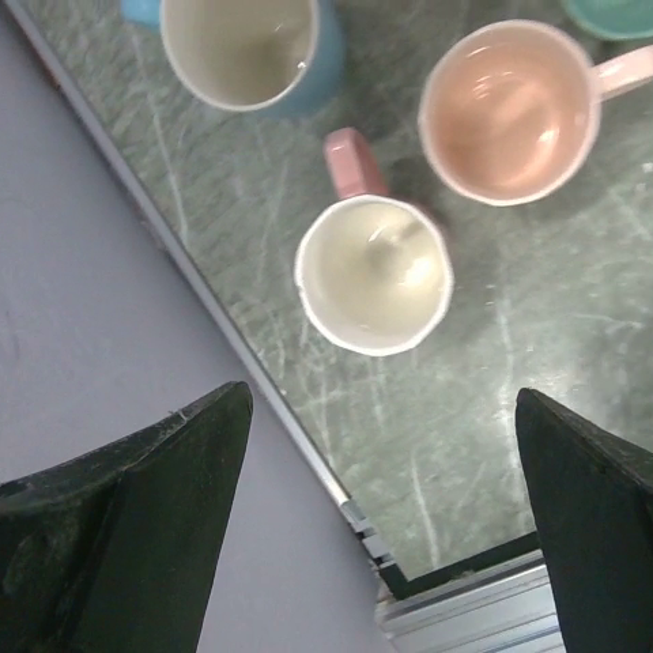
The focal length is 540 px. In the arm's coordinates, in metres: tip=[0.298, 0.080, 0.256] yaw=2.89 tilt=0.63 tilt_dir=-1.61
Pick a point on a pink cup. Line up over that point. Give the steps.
Pink cup: pixel (513, 95)
Spot straight below the gripper: (433, 302)
Gap right in the picture ≈ 0.041 m
Gap up in the picture ≈ 0.115 m
Picture right, in the arm's axes = (cos(yaw), sin(yaw)) = (cos(2.89), sin(2.89)) = (-0.969, 0.249)
Picture up, in the arm's axes = (-sin(yaw), cos(yaw)) = (-0.249, -0.969)
Move = gap right · picture right + gap up · picture up = 0.041 · (-0.969, 0.249) + 0.115 · (-0.249, -0.969) = (-0.068, -0.101) m
New position = tip + move = (0.298, 0.080) + (-0.068, -0.101) = (0.230, -0.021) m
Length of the move = √((-0.068)² + (-0.101)²) = 0.122 m
Lined up before the move (within 0.02 m)? 0.122 ≥ 0.02, so no
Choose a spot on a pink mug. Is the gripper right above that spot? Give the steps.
Pink mug: pixel (374, 278)
Spot straight below the gripper: (433, 302)
Gap right in the picture ≈ -0.052 m
Gap up in the picture ≈ -0.005 m (measured in the arm's xy plane; from this camera angle, the point appears above the landing spot)
Picture right, in the arm's axes = (cos(yaw), sin(yaw)) = (cos(2.89), sin(2.89)) = (-0.969, 0.249)
Picture up, in the arm's axes = (-sin(yaw), cos(yaw)) = (-0.249, -0.969)
Move = gap right · picture right + gap up · picture up = -0.052 · (-0.969, 0.249) + (-0.005) · (-0.249, -0.969) = (0.052, -0.008) m
New position = tip + move = (0.298, 0.080) + (0.052, -0.008) = (0.350, 0.072) m
Length of the move = √(0.052² + (-0.008)²) = 0.053 m
Lined up (within 0.02 m)? 0.053 ≥ 0.02, so no
